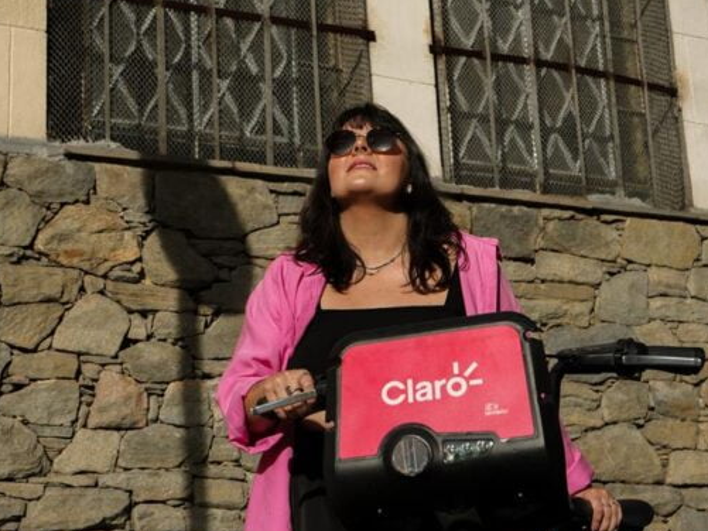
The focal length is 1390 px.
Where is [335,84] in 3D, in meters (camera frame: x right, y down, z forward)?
(-0.08, -0.80, 6.11)

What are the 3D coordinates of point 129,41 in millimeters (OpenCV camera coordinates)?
(-918, -915, 5681)

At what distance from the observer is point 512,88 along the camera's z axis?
649cm

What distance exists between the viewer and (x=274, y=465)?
256 cm

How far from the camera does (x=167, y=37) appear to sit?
5760 mm

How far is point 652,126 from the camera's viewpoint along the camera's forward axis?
6865mm

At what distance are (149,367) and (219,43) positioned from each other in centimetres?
147

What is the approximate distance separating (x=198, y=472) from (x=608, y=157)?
2.65 m

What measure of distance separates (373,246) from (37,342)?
2.57m

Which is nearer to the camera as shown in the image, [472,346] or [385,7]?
[472,346]

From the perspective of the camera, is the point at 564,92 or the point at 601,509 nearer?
the point at 601,509

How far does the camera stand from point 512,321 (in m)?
2.05

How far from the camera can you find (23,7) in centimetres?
542

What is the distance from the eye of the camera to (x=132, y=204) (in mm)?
5414

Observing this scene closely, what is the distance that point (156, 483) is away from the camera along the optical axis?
204 inches

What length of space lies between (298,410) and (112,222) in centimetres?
327

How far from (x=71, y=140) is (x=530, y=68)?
89.9 inches

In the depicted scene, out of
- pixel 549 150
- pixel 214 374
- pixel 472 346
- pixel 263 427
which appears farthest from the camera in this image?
pixel 549 150

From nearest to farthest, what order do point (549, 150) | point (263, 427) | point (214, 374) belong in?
1. point (263, 427)
2. point (214, 374)
3. point (549, 150)

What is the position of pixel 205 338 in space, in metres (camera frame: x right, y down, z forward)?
(-0.58, 0.28, 5.43)

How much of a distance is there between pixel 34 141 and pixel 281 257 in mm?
2726

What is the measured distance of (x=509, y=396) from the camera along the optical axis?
201 centimetres

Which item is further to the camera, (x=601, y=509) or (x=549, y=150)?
(x=549, y=150)
